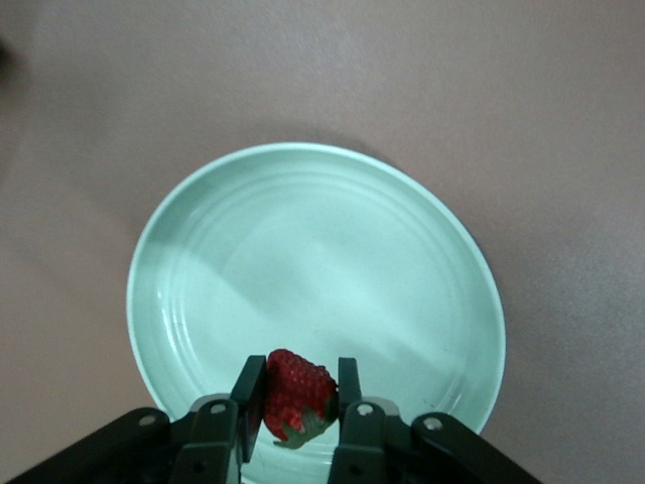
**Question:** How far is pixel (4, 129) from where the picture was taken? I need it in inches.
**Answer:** The range from the camera to pixel (4, 129) is 9.3 inches.

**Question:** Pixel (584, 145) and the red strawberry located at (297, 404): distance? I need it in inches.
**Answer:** The straight-line distance between pixel (584, 145) and the red strawberry located at (297, 404) is 6.5 inches.

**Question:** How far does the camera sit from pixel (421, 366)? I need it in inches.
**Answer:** From the viewpoint of this photo, pixel (421, 366) is 8.2 inches away.

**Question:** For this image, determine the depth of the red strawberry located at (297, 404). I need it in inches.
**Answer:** From where the picture was taken, the red strawberry located at (297, 404) is about 5.4 inches away.

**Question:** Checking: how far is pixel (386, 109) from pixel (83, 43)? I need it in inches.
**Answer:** distance from pixel (386, 109) to pixel (83, 43) is roughly 6.7 inches

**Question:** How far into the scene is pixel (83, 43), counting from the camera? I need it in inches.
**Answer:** From the look of it, pixel (83, 43) is 8.4 inches from the camera.

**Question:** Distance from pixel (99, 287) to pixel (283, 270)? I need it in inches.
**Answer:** Taking depth into account, pixel (283, 270) and pixel (99, 287) are 5.0 inches apart.

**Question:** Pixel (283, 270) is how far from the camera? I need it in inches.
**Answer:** The distance from the camera to pixel (283, 270) is 8.5 inches.

